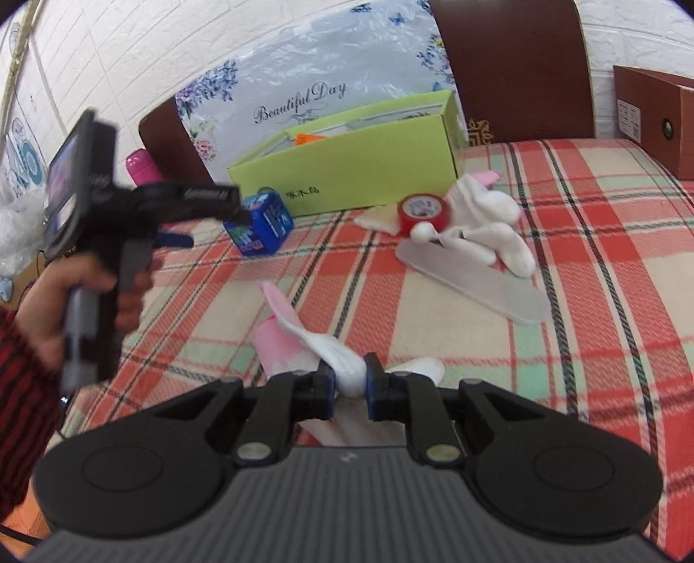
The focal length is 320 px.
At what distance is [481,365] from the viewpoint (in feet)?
0.57

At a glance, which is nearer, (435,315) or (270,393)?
(270,393)

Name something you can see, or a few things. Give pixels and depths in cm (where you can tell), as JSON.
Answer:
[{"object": "red tape roll", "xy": [423, 212], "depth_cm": 27.7}, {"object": "white-and-pink glove", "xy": [321, 347], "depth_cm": 13.7}, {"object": "sleeve", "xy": [22, 412]}]

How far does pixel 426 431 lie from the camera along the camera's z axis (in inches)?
2.55

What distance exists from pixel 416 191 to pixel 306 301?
0.16 metres

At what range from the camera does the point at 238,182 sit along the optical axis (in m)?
0.39

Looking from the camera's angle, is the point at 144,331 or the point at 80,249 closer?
the point at 80,249

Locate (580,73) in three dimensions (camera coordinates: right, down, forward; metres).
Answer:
(0.322, -0.287, 0.288)

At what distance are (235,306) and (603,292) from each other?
31.5cm

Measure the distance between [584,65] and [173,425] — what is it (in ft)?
1.77

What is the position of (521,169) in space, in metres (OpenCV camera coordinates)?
(0.199, -0.128, 0.317)

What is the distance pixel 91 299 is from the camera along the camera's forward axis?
0.15 metres

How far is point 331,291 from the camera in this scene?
270mm

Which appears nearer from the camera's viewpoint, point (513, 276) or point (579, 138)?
point (513, 276)

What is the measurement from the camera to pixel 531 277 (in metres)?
0.21

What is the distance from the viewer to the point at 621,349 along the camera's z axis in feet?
0.46

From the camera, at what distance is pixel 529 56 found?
0.999 ft

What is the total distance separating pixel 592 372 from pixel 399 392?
0.13m
